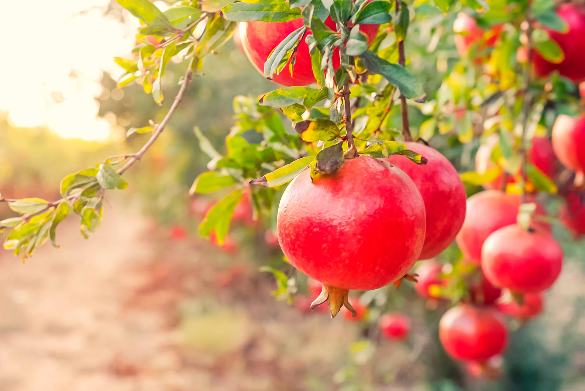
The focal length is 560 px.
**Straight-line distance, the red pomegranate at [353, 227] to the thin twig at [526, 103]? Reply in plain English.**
Looks like 0.413 m.

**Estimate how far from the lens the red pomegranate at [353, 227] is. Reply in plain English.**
The depth is 0.338 m.

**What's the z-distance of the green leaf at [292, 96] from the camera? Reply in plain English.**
It's roughly 0.357 m from the lens.

